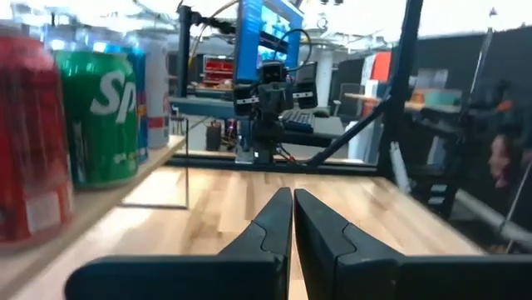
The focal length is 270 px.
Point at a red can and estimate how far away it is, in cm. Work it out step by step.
Position in the image: (36, 183)
Edge pixels: (36, 41), (36, 242)
Span in the image = 242 - 41 = 201 px
Actual span ~ 12.0 cm
Distance = focal length * actual span / span in the image = 270 * 12.0 / 201 = 16.1 cm
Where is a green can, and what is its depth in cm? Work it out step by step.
Position in the image: (96, 73)
Edge pixels: (93, 53), (111, 185)
Span in the image = sqrt((111 - 93)**2 + (185 - 53)**2) = 133 px
Actual span ~ 11.4 cm
Distance = focal length * actual span / span in the image = 270 * 11.4 / 133 = 23.1 cm
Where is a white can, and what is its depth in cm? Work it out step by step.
Position in the image: (158, 103)
Edge pixels: (153, 39), (161, 146)
Span in the image = sqrt((161 - 153)**2 + (146 - 39)**2) = 107 px
Actual span ~ 14.8 cm
Distance = focal length * actual span / span in the image = 270 * 14.8 / 107 = 37.3 cm
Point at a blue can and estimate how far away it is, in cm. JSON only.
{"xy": [135, 53], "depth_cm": 29.5}
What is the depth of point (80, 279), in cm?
3.6
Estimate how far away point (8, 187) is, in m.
0.147
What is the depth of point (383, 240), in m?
0.467
